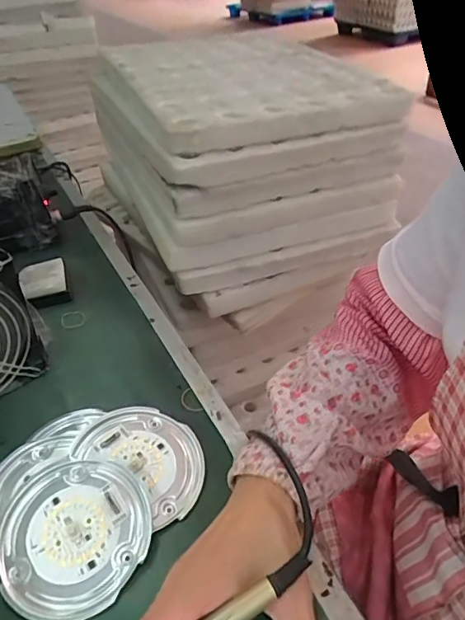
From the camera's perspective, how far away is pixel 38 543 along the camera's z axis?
0.34 metres

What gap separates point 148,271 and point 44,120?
1.19 metres

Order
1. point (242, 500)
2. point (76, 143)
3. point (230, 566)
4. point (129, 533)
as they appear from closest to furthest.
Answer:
1. point (230, 566)
2. point (242, 500)
3. point (129, 533)
4. point (76, 143)

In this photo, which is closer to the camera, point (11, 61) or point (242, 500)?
point (242, 500)

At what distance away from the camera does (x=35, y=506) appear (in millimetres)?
356

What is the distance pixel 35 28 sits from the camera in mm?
1595

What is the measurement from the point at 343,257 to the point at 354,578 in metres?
0.48

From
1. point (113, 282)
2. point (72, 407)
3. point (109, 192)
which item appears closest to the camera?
point (72, 407)

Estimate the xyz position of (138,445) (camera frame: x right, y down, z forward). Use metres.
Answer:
(-0.077, 0.111, 0.397)

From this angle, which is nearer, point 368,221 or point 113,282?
point 113,282

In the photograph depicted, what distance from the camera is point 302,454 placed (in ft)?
1.06

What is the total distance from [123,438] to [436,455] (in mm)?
287

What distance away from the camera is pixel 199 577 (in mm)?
259

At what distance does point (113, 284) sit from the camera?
2.000 ft

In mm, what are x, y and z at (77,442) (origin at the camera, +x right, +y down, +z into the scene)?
(-126, 108, 395)

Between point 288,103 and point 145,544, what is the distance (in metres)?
0.59

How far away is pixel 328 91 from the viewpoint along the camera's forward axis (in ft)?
2.38

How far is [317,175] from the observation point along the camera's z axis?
69.5 centimetres

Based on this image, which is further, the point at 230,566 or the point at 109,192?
the point at 109,192

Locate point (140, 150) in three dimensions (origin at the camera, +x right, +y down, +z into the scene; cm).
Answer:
(-14.1, -24.4, 74.2)

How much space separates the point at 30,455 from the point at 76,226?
1.278ft

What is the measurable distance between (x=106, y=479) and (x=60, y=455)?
5.4 centimetres

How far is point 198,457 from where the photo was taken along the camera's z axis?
1.297ft
